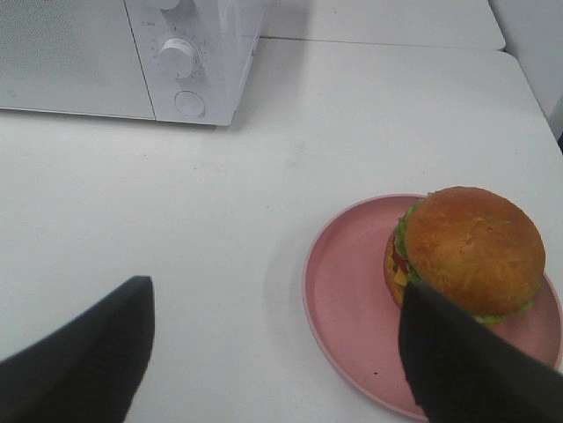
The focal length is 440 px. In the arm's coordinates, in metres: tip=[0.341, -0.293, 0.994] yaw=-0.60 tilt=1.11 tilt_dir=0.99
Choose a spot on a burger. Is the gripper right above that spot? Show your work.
Burger: pixel (471, 251)
Where the gripper would land: below the image
Error right in the image ~ 0.125 m
Error up in the image ~ 0.112 m
Image right, in the arm's axes = (cos(yaw), sin(yaw)) = (cos(-0.60), sin(-0.60)) = (0.825, -0.565)
Image up, in the arm's axes = (-sin(yaw), cos(yaw)) = (0.565, 0.825)
Move = error right * image right + error up * image up = 0.125 * (0.825, -0.565) + 0.112 * (0.565, 0.825) = (0.166, 0.022) m
Target = tip + move = (0.341, -0.293) + (0.166, 0.022) = (0.507, -0.271) m
Length of the move = sqrt(0.166**2 + 0.022**2) = 0.167 m
Lined up (within 0.02 m)? 0.167 >= 0.02, so no
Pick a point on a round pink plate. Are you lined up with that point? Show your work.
Round pink plate: pixel (347, 304)
Where the gripper would land: below the image
Error right in the image ~ 0.057 m
Error up in the image ~ 0.133 m
Image right, in the arm's axes = (cos(yaw), sin(yaw)) = (cos(-0.60), sin(-0.60)) = (0.825, -0.565)
Image up, in the arm's axes = (-sin(yaw), cos(yaw)) = (0.565, 0.825)
Move = error right * image right + error up * image up = 0.057 * (0.825, -0.565) + 0.133 * (0.565, 0.825) = (0.122, 0.078) m
Target = tip + move = (0.341, -0.293) + (0.122, 0.078) = (0.463, -0.215) m
Length of the move = sqrt(0.122**2 + 0.078**2) = 0.145 m
Lined up (within 0.02 m)? 0.145 >= 0.02, so no
